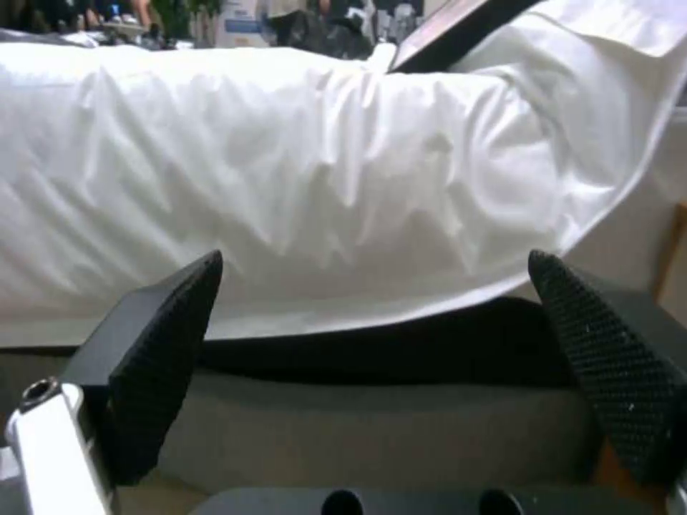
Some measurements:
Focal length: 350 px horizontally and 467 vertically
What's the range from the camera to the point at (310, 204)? 416 mm.
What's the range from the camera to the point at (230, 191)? 415 mm.
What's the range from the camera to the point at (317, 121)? 416 mm.
